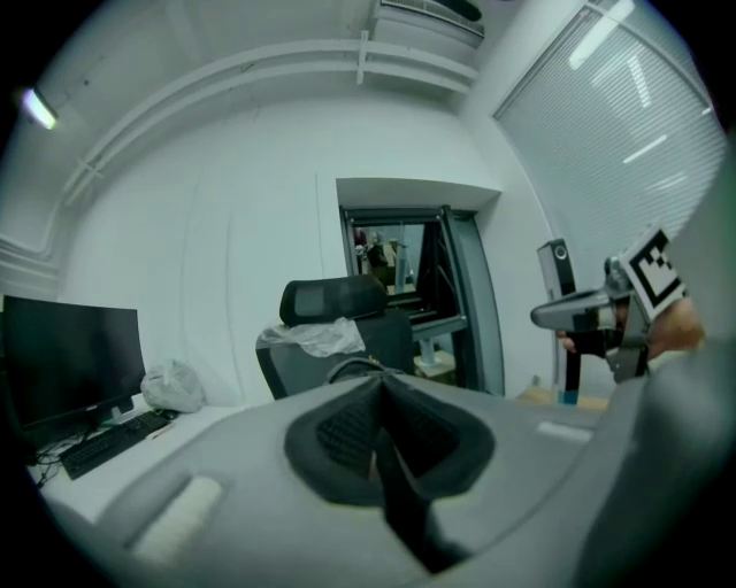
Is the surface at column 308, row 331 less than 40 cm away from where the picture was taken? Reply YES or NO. NO
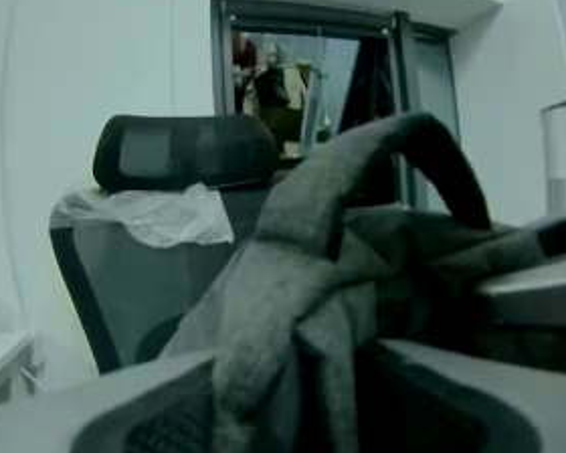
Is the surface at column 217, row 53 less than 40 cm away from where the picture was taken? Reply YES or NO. NO
